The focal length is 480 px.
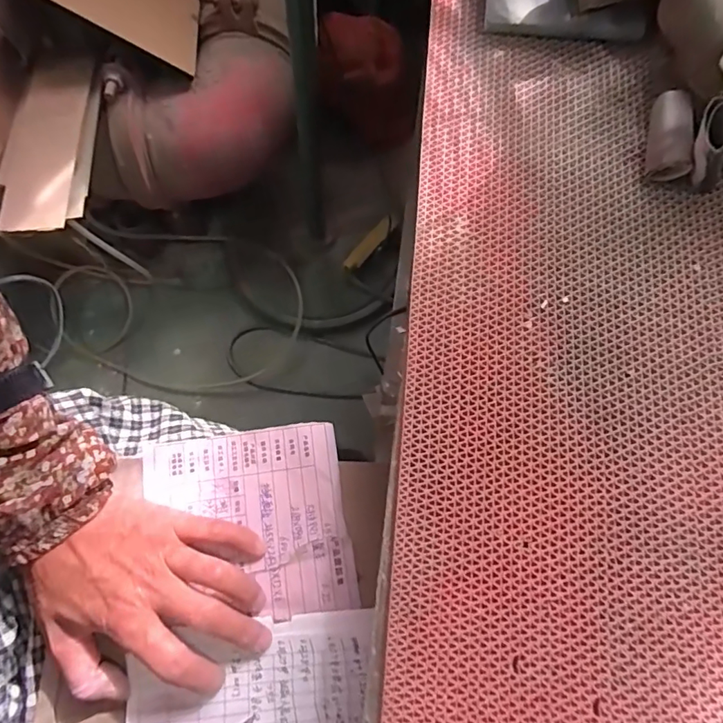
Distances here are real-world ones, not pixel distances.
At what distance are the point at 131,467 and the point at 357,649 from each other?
0.208m

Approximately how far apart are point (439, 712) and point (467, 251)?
277 mm

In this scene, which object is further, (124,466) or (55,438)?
(124,466)

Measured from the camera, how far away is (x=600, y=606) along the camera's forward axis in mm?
279

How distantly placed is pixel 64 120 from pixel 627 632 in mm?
878

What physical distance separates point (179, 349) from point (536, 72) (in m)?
0.884

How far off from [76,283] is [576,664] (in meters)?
1.105

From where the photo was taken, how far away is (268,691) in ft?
1.049

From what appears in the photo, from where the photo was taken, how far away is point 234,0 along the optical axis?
77.1 cm

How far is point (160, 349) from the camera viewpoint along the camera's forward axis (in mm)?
1044

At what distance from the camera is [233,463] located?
364 mm

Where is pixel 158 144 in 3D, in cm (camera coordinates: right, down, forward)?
(-32.1, -34.4, 75.5)

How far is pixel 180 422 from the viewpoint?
40.1cm

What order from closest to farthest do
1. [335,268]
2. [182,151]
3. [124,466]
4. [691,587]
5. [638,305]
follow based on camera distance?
[691,587] → [638,305] → [124,466] → [182,151] → [335,268]

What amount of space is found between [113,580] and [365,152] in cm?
96.0

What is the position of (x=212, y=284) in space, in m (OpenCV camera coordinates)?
(-0.329, -0.170, 1.060)

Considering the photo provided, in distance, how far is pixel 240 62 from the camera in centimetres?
77.4

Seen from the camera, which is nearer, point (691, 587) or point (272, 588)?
point (691, 587)

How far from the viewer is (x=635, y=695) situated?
269 millimetres

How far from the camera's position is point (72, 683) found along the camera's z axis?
29.5 cm

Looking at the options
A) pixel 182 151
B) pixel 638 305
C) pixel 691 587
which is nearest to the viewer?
pixel 691 587

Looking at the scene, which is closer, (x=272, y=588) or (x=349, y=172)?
(x=272, y=588)

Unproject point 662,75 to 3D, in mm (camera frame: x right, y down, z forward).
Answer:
(232, -221, 370)
